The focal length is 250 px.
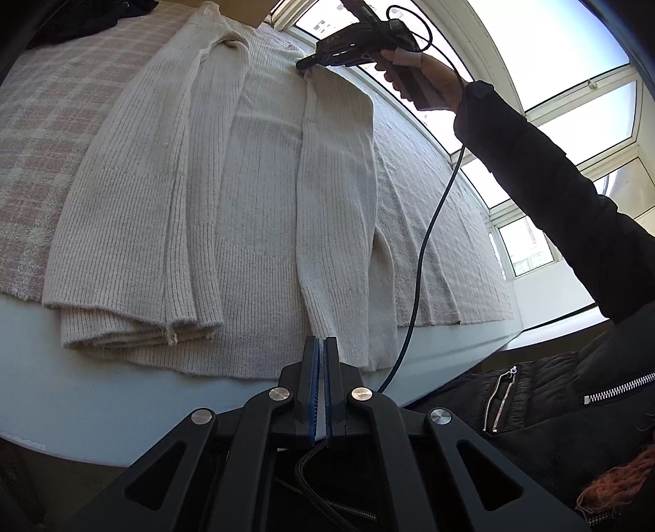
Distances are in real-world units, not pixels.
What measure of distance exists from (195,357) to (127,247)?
70mm

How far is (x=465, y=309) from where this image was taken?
410mm

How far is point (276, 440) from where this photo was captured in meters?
0.067

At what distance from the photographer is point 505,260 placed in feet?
3.908

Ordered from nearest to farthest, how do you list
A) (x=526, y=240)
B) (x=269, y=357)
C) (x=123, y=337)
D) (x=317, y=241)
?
(x=123, y=337) < (x=269, y=357) < (x=317, y=241) < (x=526, y=240)

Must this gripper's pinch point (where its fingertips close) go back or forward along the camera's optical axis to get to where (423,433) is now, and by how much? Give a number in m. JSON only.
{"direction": "back", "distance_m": 0.067}

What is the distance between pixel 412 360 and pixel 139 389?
0.247 metres

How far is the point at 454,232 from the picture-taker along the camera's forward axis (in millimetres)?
518

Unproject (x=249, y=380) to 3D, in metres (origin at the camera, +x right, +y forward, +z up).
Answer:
(-0.044, 0.138, -0.062)

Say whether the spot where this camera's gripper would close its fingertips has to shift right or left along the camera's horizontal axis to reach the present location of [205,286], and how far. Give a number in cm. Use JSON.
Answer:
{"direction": "left", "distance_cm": 6.5}

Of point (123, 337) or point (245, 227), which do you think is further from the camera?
point (245, 227)

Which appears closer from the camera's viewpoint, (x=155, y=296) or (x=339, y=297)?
(x=155, y=296)

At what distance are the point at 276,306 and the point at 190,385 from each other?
0.253ft

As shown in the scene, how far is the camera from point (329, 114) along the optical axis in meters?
0.280

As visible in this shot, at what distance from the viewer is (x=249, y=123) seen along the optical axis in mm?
203

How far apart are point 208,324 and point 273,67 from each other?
364mm

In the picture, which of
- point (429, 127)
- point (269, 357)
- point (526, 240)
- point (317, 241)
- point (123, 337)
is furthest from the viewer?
point (526, 240)

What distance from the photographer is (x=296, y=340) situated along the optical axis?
0.167 meters

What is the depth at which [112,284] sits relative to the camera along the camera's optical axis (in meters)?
0.091

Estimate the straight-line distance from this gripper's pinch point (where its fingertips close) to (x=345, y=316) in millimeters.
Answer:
63

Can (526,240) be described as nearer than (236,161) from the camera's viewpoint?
No

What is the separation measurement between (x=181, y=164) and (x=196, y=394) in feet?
0.465

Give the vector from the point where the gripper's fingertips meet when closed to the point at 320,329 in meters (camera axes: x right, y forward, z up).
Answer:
(-0.001, 0.039, -0.001)

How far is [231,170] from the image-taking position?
6.93 inches

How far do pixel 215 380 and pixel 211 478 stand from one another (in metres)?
0.078

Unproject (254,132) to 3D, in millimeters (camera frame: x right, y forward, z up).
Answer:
(-65, 203, 137)

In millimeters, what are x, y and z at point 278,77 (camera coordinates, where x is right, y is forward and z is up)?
(-62, 263, 278)
